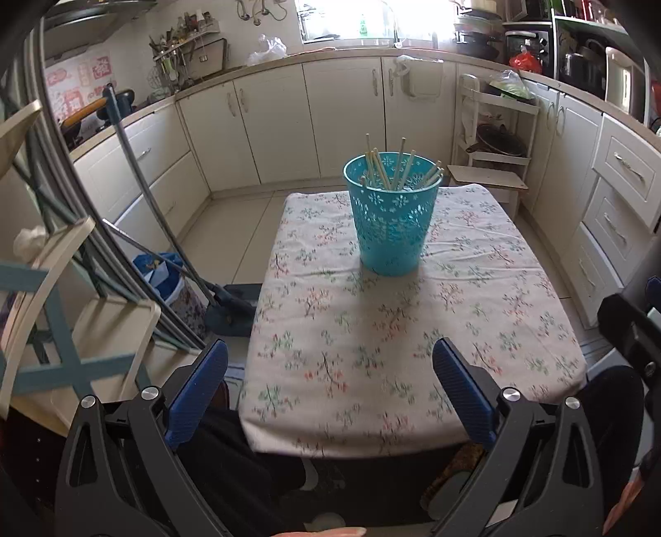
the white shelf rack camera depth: 93cm.
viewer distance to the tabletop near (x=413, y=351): 30cm.
